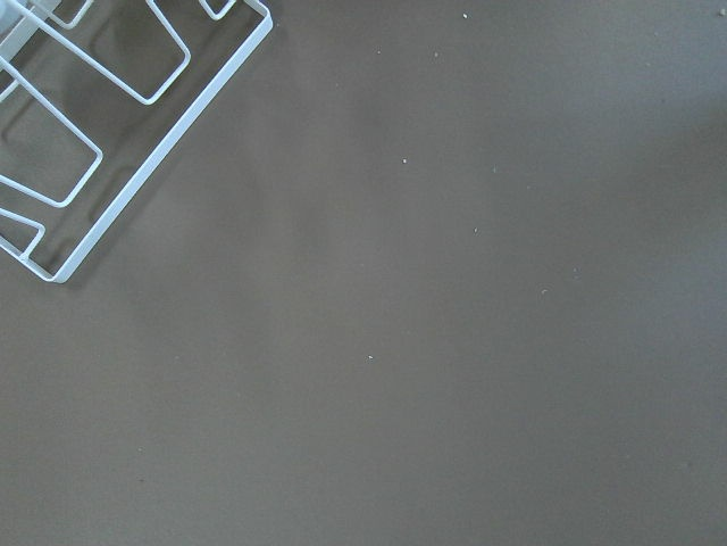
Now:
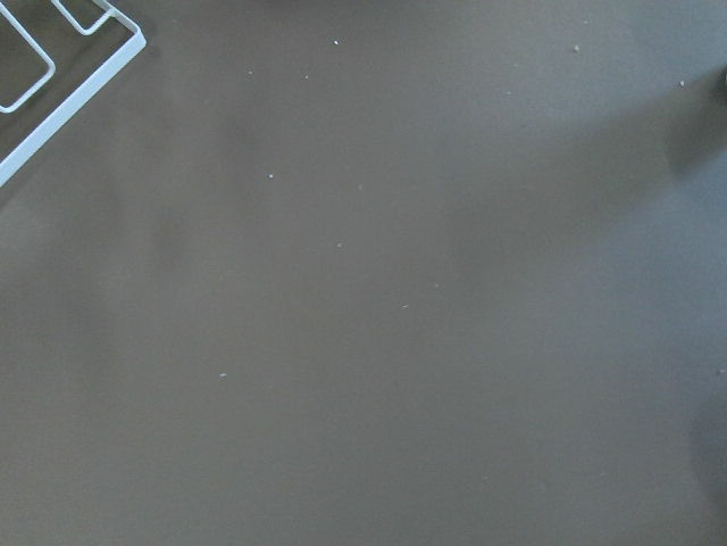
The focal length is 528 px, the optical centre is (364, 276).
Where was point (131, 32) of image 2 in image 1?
[260, 15]
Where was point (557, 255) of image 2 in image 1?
[700, 237]
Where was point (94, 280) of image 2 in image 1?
[241, 269]
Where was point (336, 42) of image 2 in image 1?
[465, 15]
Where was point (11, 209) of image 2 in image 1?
[158, 201]
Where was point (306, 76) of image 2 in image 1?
[436, 54]
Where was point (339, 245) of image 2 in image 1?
[474, 230]
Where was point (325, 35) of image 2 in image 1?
[454, 8]
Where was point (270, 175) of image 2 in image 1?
[404, 160]
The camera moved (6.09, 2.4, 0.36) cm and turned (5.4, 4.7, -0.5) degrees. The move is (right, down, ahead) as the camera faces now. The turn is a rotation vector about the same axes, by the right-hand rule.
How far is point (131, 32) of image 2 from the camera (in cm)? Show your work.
In image 1: (260, 15)
Lens distortion: small
With the camera's turn undone = (260, 15) rotated by (-5.4, -4.7, 0.5) degrees = (221, 69)
Disparity in x = 221 − 131 = 90 px
Pixels from centre = 221 − 364 = -143 px
Depth = (focal length × move right − pixels from centre × move ahead) ÷ disparity = (528 × 6.09 − (-143) × 0.36) ÷ 90 = (3215.52 − (-51.48)) ÷ 90 = 3267 ÷ 90 = 36.3 cm
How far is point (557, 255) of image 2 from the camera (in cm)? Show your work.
In image 1: (700, 237)
Lens distortion: small
With the camera's turn undone = (700, 237) rotated by (-5.4, -4.7, 0.5) degrees = (641, 290)
Disparity in x = 641 − 557 = 84 px
Pixels from centre = 641 − 364 = 277 px
Depth = (focal length × move right − pixels from centre × move ahead) ÷ disparity = (528 × 6.09 − 277 × 0.36) ÷ 84 = (3215.52 − 99.72) ÷ 84 = 3115.8 ÷ 84 = 37.1 cm
